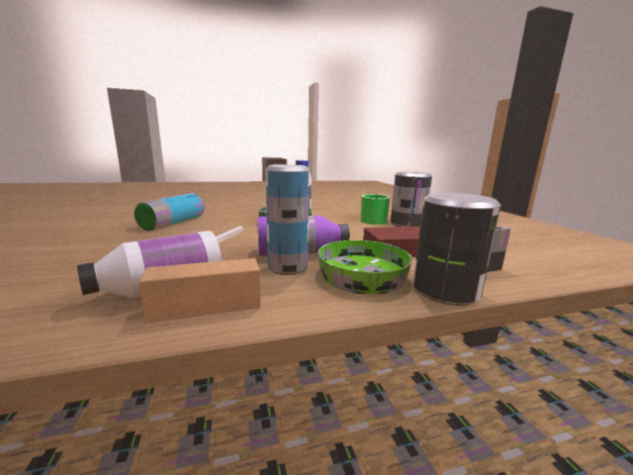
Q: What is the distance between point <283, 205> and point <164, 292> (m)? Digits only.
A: 0.154
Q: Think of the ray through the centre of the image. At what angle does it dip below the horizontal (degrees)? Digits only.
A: 17
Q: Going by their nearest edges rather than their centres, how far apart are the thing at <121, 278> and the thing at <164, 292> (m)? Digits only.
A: 0.005
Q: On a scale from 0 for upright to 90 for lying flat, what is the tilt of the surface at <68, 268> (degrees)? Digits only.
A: 90
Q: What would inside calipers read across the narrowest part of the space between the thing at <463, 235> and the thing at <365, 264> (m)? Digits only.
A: 0.005
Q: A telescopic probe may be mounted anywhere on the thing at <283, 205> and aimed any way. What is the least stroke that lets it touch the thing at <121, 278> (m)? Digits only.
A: 0.062
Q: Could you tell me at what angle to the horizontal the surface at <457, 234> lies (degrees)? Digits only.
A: 90
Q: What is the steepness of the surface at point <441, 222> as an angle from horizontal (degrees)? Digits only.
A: 90
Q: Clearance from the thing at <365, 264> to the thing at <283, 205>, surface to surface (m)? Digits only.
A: 0.015
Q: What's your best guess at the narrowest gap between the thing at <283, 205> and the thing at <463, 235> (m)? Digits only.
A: 0.134
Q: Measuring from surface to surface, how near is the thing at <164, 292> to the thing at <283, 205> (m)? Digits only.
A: 0.051
